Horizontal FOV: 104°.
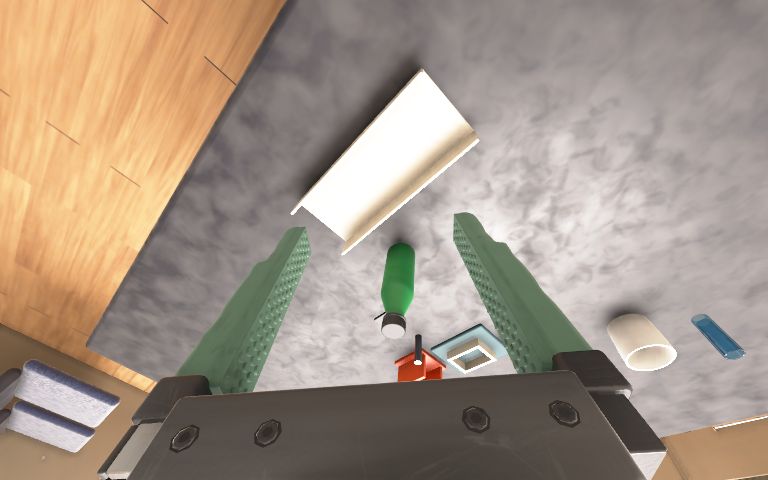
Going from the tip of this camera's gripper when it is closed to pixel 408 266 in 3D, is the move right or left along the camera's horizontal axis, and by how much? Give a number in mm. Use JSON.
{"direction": "right", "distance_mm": 33}

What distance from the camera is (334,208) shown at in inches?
15.69

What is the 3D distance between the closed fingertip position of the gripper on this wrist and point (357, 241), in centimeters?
22.1

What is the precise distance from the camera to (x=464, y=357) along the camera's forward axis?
0.535 meters

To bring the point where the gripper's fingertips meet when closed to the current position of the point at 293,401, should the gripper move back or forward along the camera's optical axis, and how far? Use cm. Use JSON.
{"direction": "back", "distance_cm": 11.0}

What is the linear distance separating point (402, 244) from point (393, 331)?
5.32 inches

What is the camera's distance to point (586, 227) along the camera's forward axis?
1.238 ft

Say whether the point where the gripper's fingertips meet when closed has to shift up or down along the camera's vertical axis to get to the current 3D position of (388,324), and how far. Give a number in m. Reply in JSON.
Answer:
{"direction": "down", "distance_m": 0.091}

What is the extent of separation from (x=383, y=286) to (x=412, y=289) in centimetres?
3.5

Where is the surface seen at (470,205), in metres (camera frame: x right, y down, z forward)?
(0.109, -0.044, 0.378)

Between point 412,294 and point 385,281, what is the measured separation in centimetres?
3.6

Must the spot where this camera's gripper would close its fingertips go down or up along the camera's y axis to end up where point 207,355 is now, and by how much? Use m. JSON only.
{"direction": "down", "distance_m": 0.036}

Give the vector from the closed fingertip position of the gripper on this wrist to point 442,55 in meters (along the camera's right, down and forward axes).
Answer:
(0.059, -0.177, 0.124)

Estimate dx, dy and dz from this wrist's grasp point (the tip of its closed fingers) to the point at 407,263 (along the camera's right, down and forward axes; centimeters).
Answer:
(3.2, 3.4, 21.6)

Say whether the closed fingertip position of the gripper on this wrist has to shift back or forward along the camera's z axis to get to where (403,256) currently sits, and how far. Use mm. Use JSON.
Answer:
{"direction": "forward", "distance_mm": 225}

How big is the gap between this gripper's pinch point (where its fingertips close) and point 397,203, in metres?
0.195

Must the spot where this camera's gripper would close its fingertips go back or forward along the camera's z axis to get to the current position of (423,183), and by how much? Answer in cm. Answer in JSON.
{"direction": "forward", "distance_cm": 16.6}

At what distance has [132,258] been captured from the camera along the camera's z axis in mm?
1595

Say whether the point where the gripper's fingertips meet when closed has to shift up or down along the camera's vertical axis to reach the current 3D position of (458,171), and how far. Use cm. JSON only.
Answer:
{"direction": "up", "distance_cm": 7.8}

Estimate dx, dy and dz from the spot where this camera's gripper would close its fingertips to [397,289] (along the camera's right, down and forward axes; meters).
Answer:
(0.017, 0.061, 0.176)
